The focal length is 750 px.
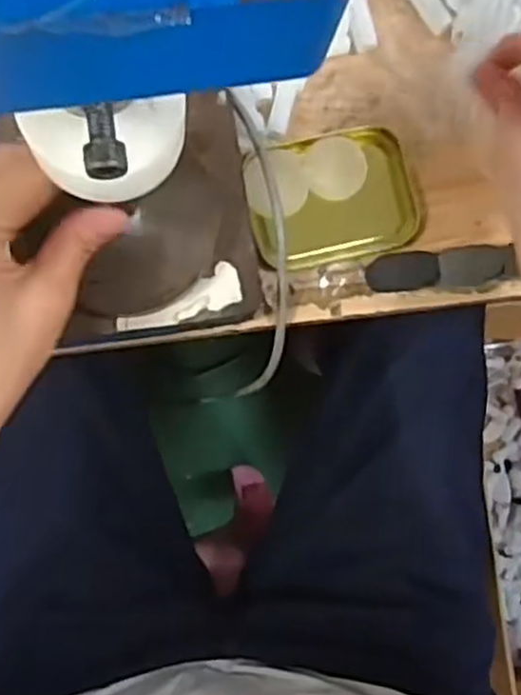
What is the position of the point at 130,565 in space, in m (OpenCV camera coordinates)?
(-0.092, 0.155, 0.525)

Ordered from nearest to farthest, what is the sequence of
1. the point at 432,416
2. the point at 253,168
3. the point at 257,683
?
1. the point at 253,168
2. the point at 257,683
3. the point at 432,416

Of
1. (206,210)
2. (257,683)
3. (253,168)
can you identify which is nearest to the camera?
(206,210)

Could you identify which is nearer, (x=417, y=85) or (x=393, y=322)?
(x=417, y=85)

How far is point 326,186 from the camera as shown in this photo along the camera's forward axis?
1.405 feet

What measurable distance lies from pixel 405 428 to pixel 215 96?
288 mm

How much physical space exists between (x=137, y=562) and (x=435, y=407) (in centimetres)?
25.1

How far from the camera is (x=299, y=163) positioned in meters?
0.423

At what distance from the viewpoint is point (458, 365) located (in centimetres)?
58.3

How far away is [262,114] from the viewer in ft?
1.401

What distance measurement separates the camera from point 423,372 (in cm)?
57.1

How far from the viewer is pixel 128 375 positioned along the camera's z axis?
1.804ft

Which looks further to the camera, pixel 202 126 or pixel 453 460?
pixel 453 460

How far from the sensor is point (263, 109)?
1.403 ft

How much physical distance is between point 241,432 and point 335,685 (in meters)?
0.562

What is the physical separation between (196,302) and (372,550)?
260 millimetres

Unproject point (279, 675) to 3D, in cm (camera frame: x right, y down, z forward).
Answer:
(1.3, 22.6, 50.5)

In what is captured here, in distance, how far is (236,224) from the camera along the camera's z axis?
384 mm

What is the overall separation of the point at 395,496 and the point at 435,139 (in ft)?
0.847

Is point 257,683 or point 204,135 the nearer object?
point 204,135

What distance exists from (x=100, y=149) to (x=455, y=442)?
437 millimetres

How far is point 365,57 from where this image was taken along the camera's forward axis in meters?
0.444

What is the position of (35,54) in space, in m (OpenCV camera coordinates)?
(-0.034, -0.044, 0.116)
